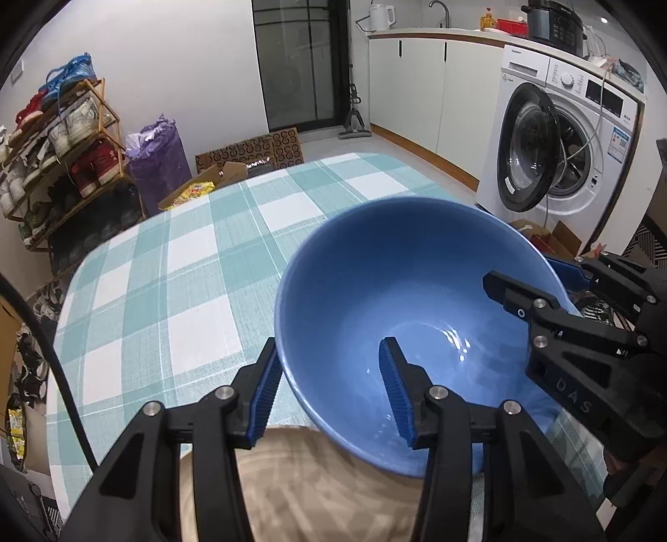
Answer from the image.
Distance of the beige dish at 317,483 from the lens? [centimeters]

It's roughly 13.3 centimeters from the lens.

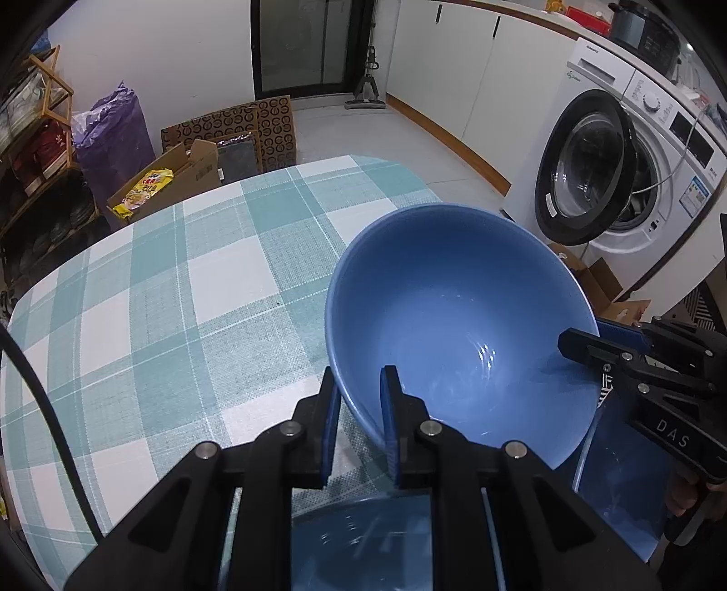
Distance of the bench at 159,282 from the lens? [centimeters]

It's roughly 21.8 centimeters from the lens.

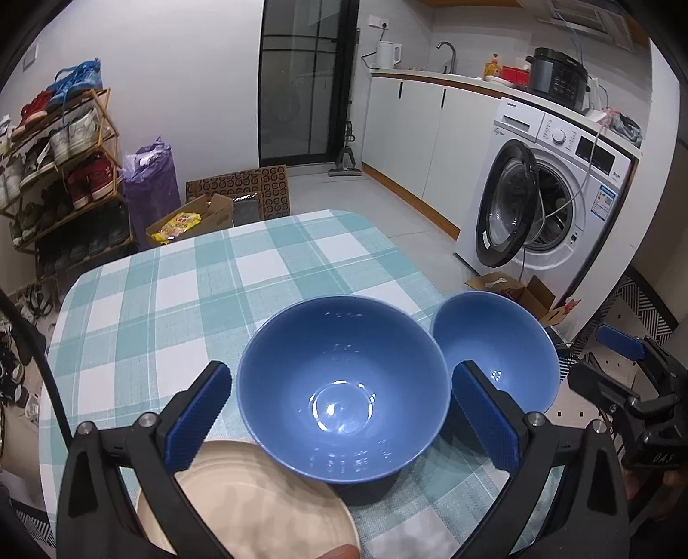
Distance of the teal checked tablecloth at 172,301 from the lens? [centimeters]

It's roughly 34.7 centimeters from the lens.

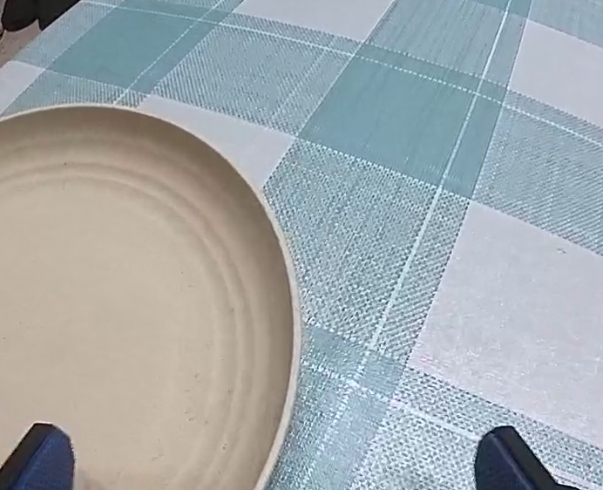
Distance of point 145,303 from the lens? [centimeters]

It's roughly 17.0 centimeters from the lens.

